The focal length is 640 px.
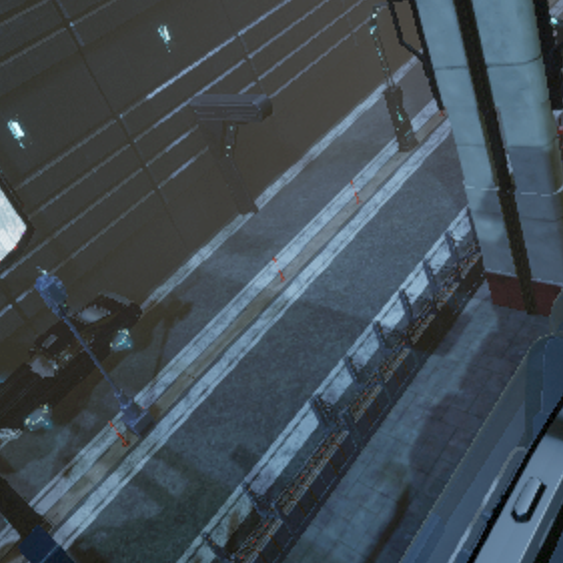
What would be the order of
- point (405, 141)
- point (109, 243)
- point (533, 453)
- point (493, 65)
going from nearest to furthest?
1. point (533, 453)
2. point (493, 65)
3. point (109, 243)
4. point (405, 141)

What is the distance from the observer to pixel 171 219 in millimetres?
22959

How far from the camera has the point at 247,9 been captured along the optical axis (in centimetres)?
2329

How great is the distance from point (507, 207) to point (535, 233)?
2.83ft

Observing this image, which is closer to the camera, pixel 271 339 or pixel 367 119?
pixel 271 339

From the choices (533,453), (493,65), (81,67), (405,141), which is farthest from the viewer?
(405,141)

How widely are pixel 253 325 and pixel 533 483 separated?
12945 mm

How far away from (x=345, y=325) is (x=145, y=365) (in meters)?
6.33

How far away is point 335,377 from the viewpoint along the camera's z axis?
54.3 ft

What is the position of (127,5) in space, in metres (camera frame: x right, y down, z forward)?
(-4.97, -8.94, 19.61)

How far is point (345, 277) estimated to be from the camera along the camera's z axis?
1949cm

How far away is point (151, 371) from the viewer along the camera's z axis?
764 inches

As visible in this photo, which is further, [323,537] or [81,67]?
[81,67]

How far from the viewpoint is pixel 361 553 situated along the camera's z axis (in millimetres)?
12893

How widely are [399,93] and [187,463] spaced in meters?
14.5

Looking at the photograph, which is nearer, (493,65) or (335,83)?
(493,65)

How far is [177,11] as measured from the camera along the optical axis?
69.5 ft

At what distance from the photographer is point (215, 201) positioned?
79.1 feet

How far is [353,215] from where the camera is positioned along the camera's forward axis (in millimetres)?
21968

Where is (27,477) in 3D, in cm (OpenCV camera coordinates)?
(-694, 522, 1784)

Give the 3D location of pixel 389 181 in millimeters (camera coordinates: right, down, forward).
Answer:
(3837, -3696, 22819)

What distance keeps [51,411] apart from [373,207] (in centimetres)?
1197

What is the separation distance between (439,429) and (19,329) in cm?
1276
